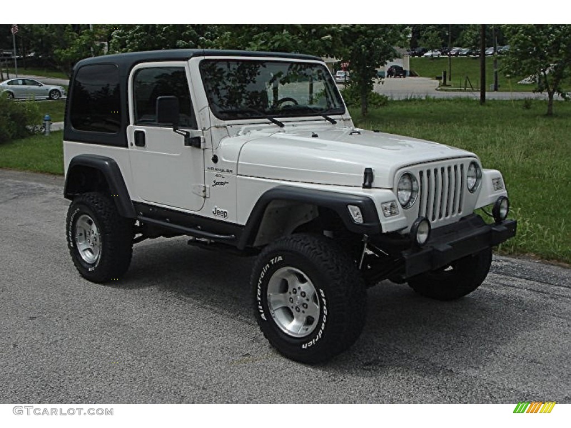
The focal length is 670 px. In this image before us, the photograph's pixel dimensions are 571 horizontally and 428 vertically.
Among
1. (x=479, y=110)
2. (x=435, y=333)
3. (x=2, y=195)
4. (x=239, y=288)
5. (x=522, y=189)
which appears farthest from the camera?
(x=479, y=110)

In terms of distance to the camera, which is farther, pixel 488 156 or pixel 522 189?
pixel 488 156

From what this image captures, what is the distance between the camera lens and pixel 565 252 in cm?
684

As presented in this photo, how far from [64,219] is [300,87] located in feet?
16.5

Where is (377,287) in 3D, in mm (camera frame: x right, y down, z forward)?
(846, 676, 6203)

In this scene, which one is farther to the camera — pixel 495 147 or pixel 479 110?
pixel 479 110

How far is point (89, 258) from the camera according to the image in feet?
21.3

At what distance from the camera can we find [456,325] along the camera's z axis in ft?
17.0

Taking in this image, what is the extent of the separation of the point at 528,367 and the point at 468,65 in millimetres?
68129

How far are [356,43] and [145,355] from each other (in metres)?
18.2

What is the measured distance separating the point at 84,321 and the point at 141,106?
6.14 feet

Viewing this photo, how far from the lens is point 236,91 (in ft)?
17.8

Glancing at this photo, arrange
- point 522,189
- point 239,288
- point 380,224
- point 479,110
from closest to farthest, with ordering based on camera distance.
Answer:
point 380,224 < point 239,288 < point 522,189 < point 479,110

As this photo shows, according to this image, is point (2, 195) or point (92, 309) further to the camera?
point (2, 195)

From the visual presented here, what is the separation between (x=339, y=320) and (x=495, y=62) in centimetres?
4391

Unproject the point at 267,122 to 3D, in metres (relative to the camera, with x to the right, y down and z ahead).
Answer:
(-0.15, -0.74, 5.43)

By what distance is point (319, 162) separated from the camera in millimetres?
4551

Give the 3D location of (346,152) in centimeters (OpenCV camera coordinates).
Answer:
(41, -42, 460)

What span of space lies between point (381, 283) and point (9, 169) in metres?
11.8

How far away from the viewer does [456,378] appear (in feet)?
13.9

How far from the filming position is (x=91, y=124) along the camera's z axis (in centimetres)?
630

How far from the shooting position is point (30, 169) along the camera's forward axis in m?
14.9

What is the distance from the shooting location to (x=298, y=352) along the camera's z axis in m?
4.48
